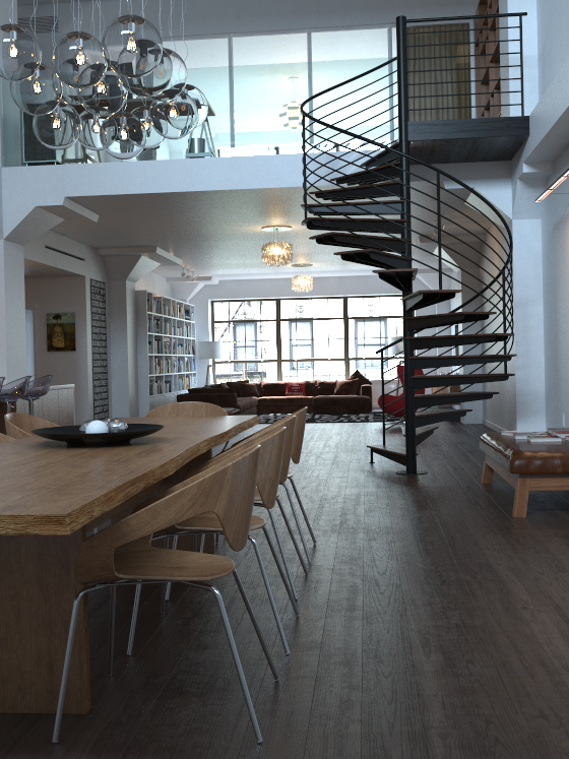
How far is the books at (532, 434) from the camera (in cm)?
706.2
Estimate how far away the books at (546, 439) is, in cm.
679.3
